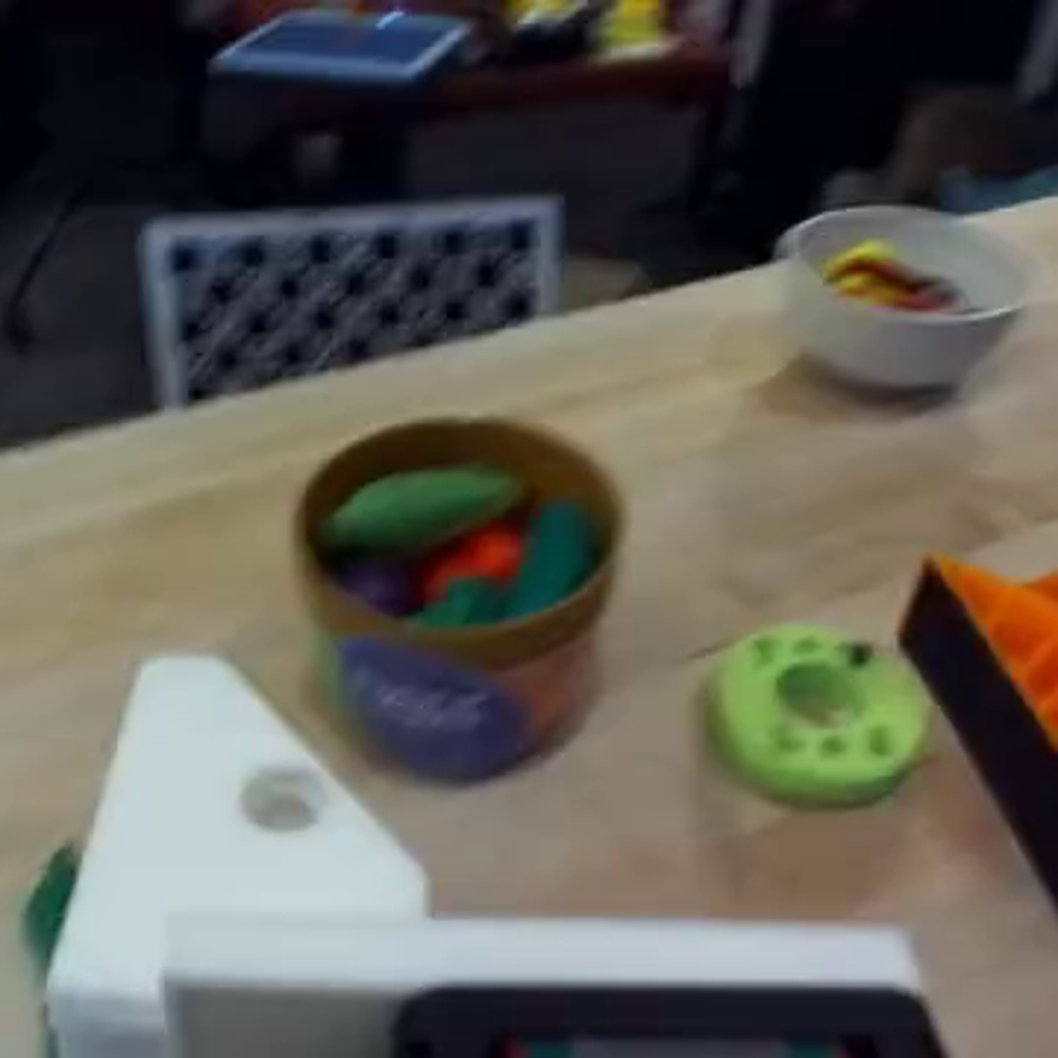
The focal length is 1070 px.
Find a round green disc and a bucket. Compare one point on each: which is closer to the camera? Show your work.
Round green disc: pixel (818, 700), depth ~ 48.3 cm
Bucket: pixel (459, 695), depth ~ 41.2 cm
Comparison: 41.2 < 48.3
Closer to the camera: bucket
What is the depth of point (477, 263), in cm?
170.9
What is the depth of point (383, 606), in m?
0.454
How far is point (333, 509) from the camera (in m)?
0.474
